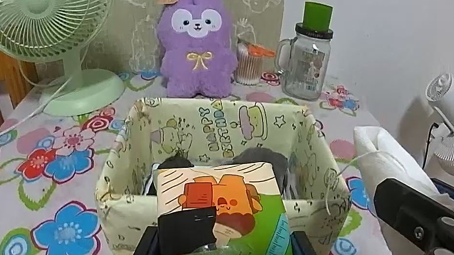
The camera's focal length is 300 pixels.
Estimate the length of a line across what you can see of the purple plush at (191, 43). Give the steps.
Physical size: about 12.1 cm
Edge pixels: (163, 46), (230, 39)
Size in pixels = sqrt((230 - 163)^2 + (46 - 39)^2) = 67 px
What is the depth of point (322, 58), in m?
0.505
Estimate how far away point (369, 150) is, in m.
0.134
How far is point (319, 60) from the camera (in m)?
0.507
